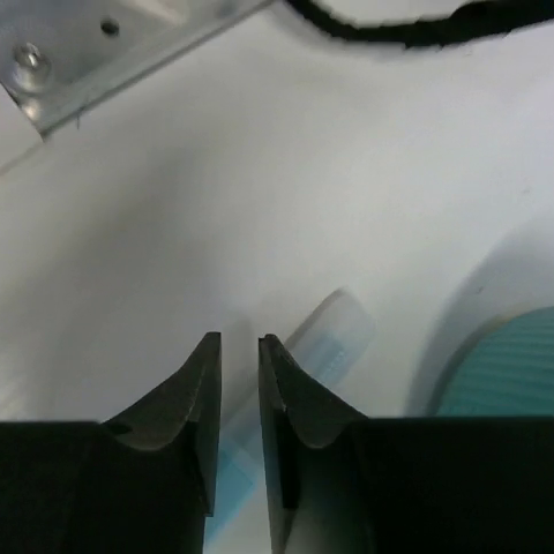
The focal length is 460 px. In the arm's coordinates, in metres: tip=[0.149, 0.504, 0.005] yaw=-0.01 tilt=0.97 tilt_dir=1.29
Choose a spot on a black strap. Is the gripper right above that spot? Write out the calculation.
Black strap: at (484, 17)
Where the gripper would land: (219, 344)
Error right in the image ≈ 0.095 m
Error up in the image ≈ 0.125 m
Image right, in the arm's axes = (cos(yaw), sin(yaw)) = (cos(-0.01), sin(-0.01)) = (1.000, -0.010)
Image up, in the arm's axes = (-sin(yaw), cos(yaw)) = (0.010, 1.000)
Move = error right × image right + error up × image up = 0.095 × (1.000, -0.010) + 0.125 × (0.010, 1.000) = (0.096, 0.124) m
New position = tip + move = (0.149, 0.504) + (0.096, 0.124) = (0.245, 0.628) m
Distance to move = √(0.096² + 0.124²) = 0.157 m
Lined up (within 0.02 m)? 0.157 ≥ 0.02, so no
